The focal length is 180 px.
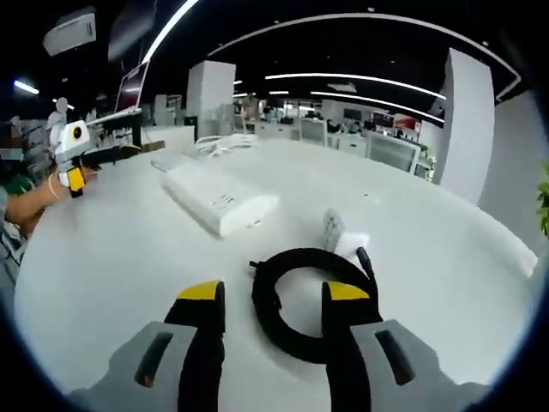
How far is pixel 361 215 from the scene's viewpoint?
0.276 metres

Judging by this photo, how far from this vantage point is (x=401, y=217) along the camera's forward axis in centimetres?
29.3

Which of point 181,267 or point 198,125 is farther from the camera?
point 198,125

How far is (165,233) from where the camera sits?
0.184 meters

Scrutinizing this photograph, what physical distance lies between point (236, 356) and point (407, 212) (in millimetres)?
401

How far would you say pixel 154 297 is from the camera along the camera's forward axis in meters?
0.111

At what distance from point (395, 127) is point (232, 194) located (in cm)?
506.4

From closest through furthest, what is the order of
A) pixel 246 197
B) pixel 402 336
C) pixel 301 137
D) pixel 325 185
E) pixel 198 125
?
pixel 402 336
pixel 246 197
pixel 325 185
pixel 301 137
pixel 198 125

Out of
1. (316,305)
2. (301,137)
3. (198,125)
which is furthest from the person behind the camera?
(198,125)

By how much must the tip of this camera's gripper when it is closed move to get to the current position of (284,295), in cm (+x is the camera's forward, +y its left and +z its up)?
(0.6, 0.2, -1.7)

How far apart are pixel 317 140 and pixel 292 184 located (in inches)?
81.51

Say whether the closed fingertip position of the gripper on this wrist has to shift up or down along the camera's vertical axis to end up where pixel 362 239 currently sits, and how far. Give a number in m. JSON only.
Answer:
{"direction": "up", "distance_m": 0.026}

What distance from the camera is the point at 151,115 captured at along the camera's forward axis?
394.5 centimetres

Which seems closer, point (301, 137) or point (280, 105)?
point (301, 137)

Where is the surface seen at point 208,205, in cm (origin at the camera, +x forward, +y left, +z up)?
(20.2, 7.5, 0.0)

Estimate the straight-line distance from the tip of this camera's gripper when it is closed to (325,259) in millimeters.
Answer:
34

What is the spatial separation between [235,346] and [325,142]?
2303 millimetres

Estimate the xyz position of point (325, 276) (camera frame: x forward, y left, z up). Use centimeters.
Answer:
(15.2, -4.8, -6.5)

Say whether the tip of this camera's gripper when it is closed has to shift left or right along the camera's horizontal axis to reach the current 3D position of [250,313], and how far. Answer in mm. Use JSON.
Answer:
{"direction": "left", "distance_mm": 29}

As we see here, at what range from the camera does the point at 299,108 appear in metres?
4.348

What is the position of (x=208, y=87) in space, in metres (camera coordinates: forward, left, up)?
(3.472, 1.555, 2.829)

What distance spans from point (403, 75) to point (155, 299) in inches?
188.23

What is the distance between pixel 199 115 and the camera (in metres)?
3.675

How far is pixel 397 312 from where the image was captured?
0.116 meters

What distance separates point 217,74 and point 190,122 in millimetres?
1415

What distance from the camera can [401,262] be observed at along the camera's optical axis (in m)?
0.180

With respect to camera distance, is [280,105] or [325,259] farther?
[280,105]
